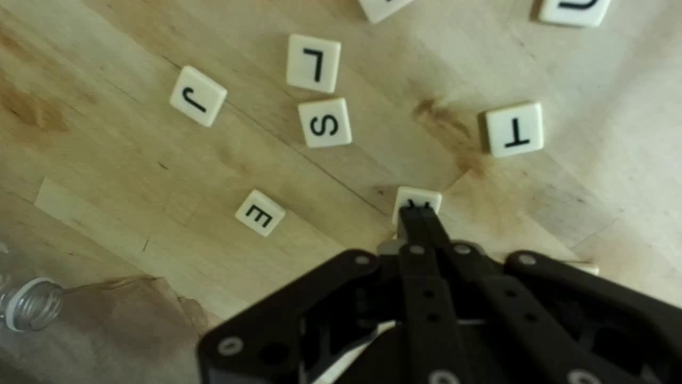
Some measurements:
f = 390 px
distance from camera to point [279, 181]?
I'd estimate 17.8 cm.
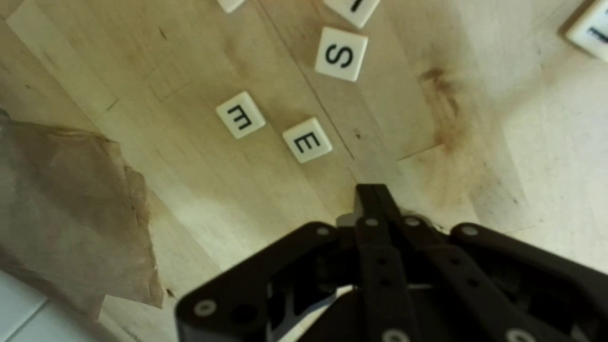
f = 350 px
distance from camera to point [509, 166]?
I'd estimate 15.9 cm.
